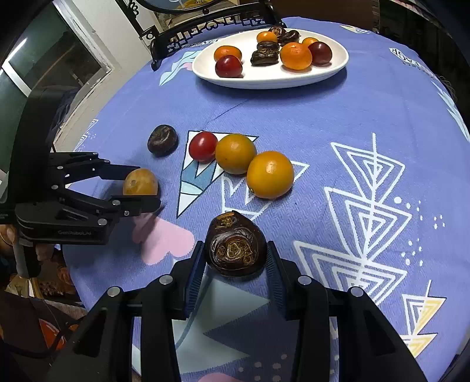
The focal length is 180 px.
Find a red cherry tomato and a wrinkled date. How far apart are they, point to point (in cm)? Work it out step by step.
Red cherry tomato: at (203, 145), depth ≈ 16.7 cm
Wrinkled date: at (235, 243), depth ≈ 11.1 cm
Difference across the image ≈ 8.6 cm
Depth difference = 16.7 − 11.1 = 5.6 cm
Total distance = √(difference across the image² + depth difference²) = √(8.6² + 5.6²) = 10.3 cm
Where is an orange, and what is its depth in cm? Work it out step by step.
Position in the image: (270, 175)
Edge pixels: (270, 150), (270, 198)
Apparent size = 198 − 150 = 48 px
True size ≈ 3.6 cm
Depth = focal length × true size / apparent size = 180 × 3.6 / 48 = 13.5 cm
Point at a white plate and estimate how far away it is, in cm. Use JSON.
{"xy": [310, 76], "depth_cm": 15.3}
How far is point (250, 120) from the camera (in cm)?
19.0
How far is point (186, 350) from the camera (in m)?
0.110
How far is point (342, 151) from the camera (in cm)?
14.7
